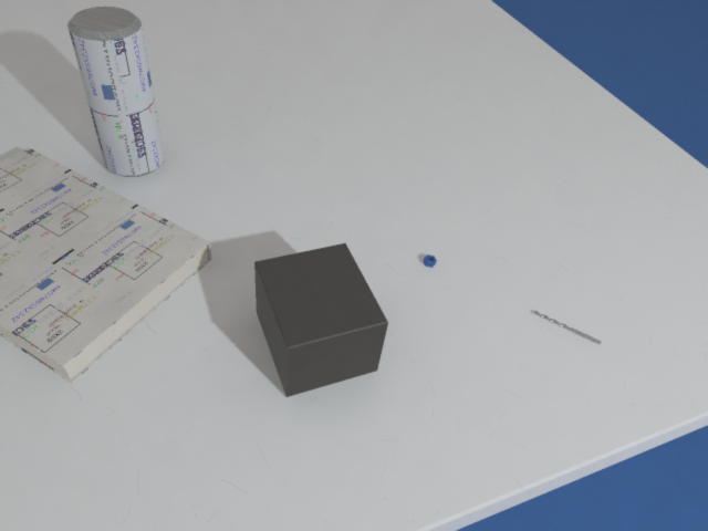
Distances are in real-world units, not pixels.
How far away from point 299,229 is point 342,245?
0.099 metres

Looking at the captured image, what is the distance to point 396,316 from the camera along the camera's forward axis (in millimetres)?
431

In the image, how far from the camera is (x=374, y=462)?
1.144 ft

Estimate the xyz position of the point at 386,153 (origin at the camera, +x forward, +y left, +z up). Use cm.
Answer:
(57.9, -3.3, 11.5)

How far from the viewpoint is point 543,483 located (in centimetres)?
35.5

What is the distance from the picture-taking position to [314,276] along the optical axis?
37.5cm

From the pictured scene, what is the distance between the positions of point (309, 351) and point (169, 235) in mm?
168

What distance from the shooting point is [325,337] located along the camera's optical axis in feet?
1.120

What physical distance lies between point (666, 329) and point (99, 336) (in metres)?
0.423

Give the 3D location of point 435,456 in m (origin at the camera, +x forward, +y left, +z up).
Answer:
(0.356, -0.051, -0.120)

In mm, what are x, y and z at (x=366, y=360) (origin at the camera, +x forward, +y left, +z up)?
(378, -9, -63)

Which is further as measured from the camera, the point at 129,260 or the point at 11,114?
the point at 11,114

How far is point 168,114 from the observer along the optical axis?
1.928 ft

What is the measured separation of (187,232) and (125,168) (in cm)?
11.1

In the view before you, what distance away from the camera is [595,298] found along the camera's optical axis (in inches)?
18.33

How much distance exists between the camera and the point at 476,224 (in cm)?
51.5

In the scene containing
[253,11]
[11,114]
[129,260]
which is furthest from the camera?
[253,11]

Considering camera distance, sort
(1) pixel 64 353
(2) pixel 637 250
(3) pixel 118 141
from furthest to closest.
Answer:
(2) pixel 637 250
(3) pixel 118 141
(1) pixel 64 353

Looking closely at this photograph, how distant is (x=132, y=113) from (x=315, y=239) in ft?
0.601

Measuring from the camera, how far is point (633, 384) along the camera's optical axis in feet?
1.342

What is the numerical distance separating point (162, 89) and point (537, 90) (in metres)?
0.448

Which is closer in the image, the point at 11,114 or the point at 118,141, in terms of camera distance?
the point at 118,141

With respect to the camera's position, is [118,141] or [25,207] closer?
[25,207]
